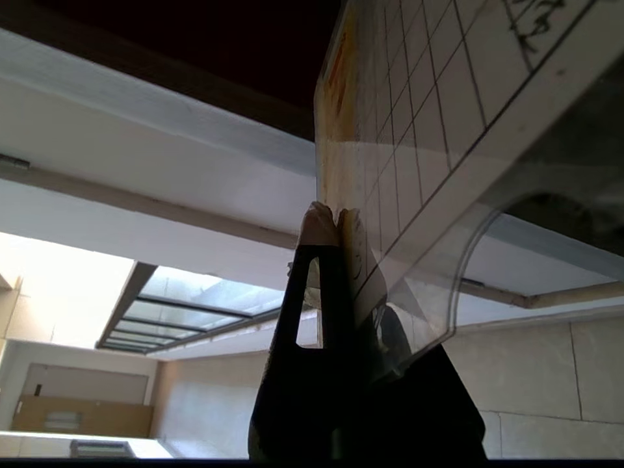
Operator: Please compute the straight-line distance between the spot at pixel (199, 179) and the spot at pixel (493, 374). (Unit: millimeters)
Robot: Approximately 1408 millimeters.
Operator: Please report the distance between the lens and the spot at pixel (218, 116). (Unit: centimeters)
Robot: Roughly 21.9 centimeters.
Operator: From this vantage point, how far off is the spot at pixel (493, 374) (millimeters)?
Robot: Maybe 1629 millimeters.
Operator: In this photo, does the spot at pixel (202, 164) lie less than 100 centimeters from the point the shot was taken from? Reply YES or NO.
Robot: YES
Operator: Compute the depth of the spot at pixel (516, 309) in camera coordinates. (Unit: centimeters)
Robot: Depth: 133.6 centimeters.
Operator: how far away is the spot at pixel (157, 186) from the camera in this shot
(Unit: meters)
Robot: 0.823 meters or so.
